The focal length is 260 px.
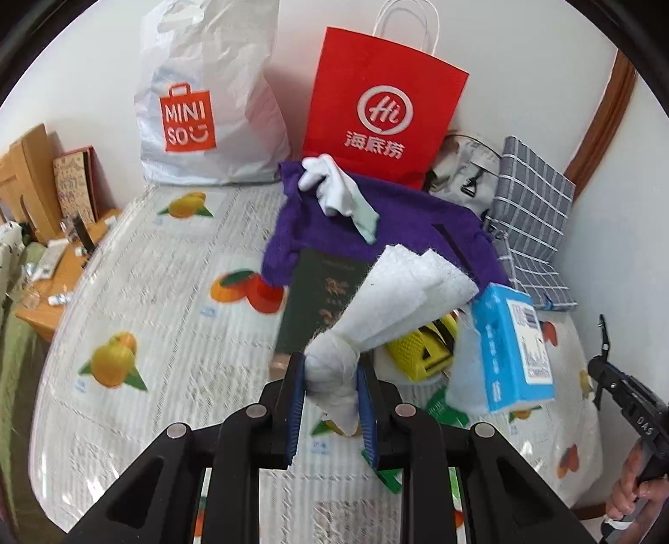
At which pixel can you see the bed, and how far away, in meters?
[162,296], 0.245 meters

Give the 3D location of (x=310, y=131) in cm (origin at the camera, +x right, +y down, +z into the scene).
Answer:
(-3.7, -23.0, 38.5)

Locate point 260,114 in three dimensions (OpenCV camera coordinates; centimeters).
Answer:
(-9.9, -21.9, 30.6)

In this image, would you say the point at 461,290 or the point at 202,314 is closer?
the point at 461,290

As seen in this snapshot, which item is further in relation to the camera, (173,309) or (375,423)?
(173,309)

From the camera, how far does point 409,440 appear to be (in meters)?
0.06

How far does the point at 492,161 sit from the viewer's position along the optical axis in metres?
0.41

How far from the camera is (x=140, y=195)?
1.106 ft

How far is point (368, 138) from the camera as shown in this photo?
1.283 ft

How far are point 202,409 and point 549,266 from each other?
0.71 meters

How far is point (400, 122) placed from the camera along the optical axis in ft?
1.20

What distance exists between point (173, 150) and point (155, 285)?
198 mm

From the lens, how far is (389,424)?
2.69 inches

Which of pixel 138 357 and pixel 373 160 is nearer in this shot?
pixel 138 357

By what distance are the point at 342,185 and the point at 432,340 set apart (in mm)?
213

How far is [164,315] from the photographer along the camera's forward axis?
0.23 metres

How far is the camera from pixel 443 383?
257mm

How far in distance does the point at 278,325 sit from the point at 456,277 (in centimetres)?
19.3

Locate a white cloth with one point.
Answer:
[389,305]

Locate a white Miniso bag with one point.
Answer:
(205, 103)
